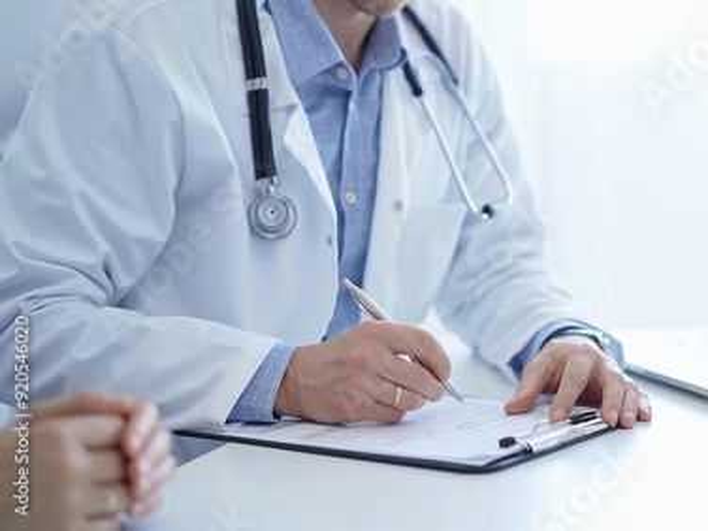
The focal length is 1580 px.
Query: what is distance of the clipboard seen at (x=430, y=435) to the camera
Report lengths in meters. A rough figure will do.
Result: Somewhere near 1.09 m.
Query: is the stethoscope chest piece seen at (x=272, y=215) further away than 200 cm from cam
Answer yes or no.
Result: No.
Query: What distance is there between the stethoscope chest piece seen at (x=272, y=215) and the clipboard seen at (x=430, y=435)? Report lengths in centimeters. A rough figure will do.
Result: Around 28 cm.
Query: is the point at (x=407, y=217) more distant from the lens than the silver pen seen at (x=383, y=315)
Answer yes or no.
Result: Yes.
